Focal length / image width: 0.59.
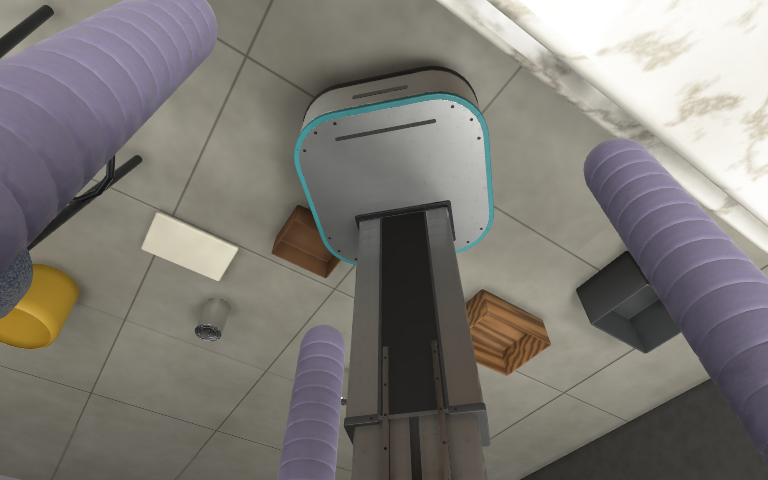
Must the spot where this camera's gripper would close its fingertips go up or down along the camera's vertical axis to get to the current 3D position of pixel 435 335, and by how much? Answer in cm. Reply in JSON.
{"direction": "down", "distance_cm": 20.4}

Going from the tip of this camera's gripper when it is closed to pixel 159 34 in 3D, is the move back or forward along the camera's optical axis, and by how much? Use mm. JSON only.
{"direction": "back", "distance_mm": 60}

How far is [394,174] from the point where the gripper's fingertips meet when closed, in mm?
1070

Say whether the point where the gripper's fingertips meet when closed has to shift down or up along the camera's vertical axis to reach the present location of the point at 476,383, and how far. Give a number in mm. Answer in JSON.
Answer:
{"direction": "down", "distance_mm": 268}

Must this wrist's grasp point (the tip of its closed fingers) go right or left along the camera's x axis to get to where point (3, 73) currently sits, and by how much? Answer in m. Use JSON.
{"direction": "left", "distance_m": 0.043}

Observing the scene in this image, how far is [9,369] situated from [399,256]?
2154 millimetres

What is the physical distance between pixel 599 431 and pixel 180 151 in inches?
97.57

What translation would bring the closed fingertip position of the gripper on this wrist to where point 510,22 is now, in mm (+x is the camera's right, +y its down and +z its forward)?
(119, -187, 286)

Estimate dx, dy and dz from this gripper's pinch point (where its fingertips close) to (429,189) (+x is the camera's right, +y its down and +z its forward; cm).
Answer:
(12.3, -12.0, 108.6)

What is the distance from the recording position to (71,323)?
6.427 ft

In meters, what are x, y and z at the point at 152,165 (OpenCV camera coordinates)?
(-0.743, -0.239, 1.478)

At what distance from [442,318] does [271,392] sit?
5.278ft

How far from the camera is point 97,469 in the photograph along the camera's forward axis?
9.180 ft

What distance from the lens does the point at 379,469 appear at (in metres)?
0.738

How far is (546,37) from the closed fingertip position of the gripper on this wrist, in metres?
0.294

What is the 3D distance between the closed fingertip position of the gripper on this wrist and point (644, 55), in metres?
0.336

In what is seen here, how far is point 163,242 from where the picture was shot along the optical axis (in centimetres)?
165.5

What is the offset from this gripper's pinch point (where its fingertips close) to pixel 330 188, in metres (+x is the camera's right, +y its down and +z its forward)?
(-0.141, -0.123, 1.085)

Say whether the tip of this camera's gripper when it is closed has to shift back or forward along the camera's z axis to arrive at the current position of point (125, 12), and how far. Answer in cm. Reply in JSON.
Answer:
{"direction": "back", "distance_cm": 6.3}

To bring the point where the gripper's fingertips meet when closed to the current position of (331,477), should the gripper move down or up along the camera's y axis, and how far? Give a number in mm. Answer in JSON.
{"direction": "down", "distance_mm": 83}
